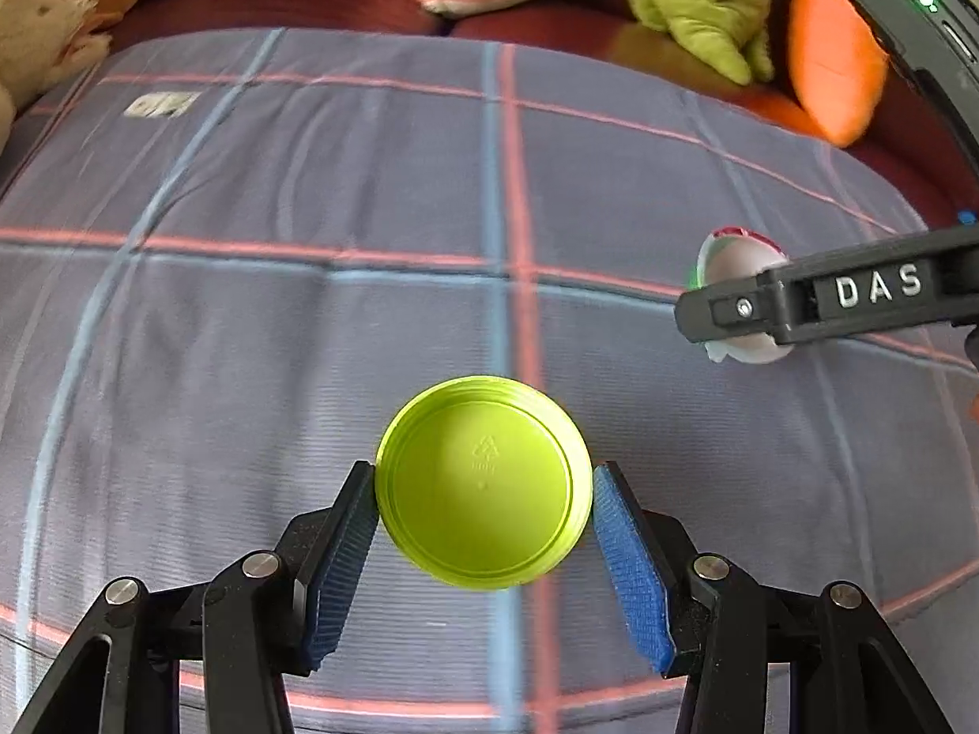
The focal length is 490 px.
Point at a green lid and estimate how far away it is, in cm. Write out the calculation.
Pixel: (485, 469)
Edges: (483, 376), (483, 588)
Size in the image = 588 − 376 = 212 px
Real size ≈ 5.4 cm
Distance from the camera = focal length × real size ÷ size in the image = 490 × 5.4 ÷ 212 = 12.5 cm
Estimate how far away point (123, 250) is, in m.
0.17
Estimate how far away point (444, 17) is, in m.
0.53
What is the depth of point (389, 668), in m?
0.12
